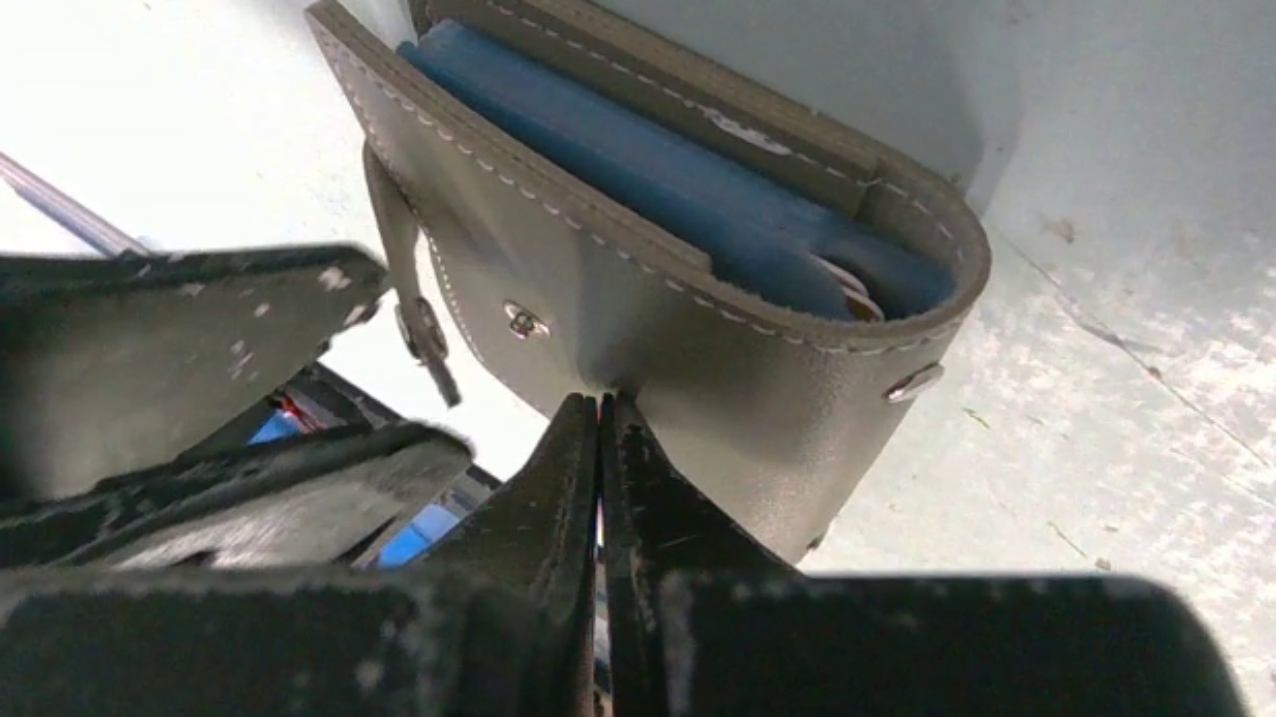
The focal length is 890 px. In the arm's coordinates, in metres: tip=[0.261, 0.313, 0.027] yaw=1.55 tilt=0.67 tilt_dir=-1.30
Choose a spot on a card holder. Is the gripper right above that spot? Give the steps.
Card holder: pixel (594, 306)
Spot straight below the gripper: (650, 347)
Gap right in the image ≈ 0.004 m
Gap up in the image ≈ 0.048 m
Image right, in the arm's axes = (cos(yaw), sin(yaw)) = (cos(1.55), sin(1.55)) = (0.021, 1.000)
Image up, in the arm's axes = (-sin(yaw), cos(yaw)) = (-1.000, 0.021)
Move = gap right * image right + gap up * image up = 0.004 * (0.021, 1.000) + 0.048 * (-1.000, 0.021) = (-0.048, 0.005) m
Target = tip + move = (0.261, 0.313) + (-0.048, 0.005) = (0.213, 0.318) m
Length of the move = sqrt((-0.048)^2 + 0.005^2) = 0.048 m
Lined up (within 0.02 m)? 0.048 >= 0.02, so no
